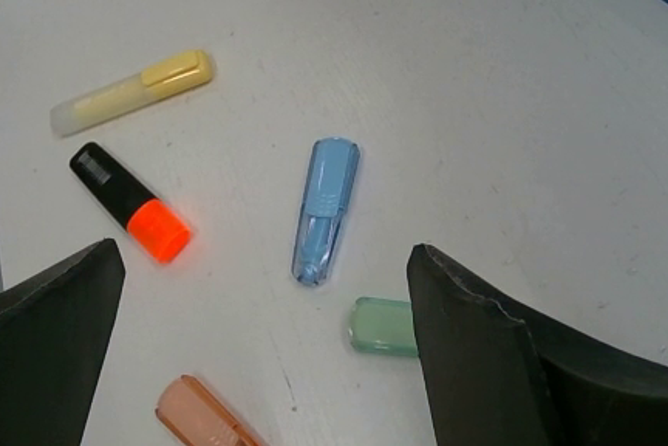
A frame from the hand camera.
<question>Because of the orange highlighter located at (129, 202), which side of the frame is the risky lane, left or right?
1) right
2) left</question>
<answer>2</answer>
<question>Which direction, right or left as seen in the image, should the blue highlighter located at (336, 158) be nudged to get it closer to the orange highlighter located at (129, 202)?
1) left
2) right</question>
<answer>1</answer>
